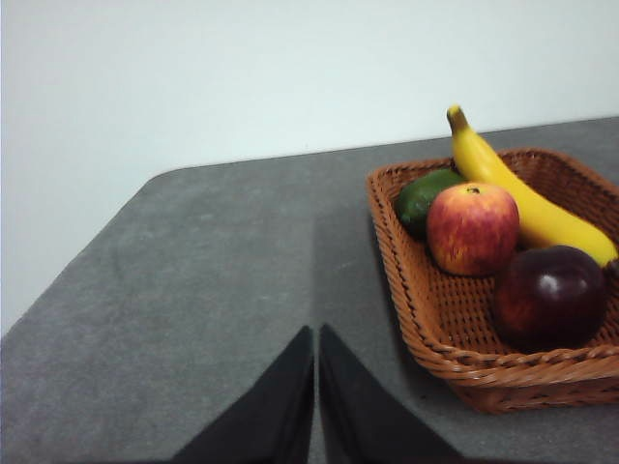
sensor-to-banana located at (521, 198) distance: 37 cm.
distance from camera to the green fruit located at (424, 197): 39 cm.
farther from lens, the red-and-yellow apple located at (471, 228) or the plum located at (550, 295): The red-and-yellow apple.
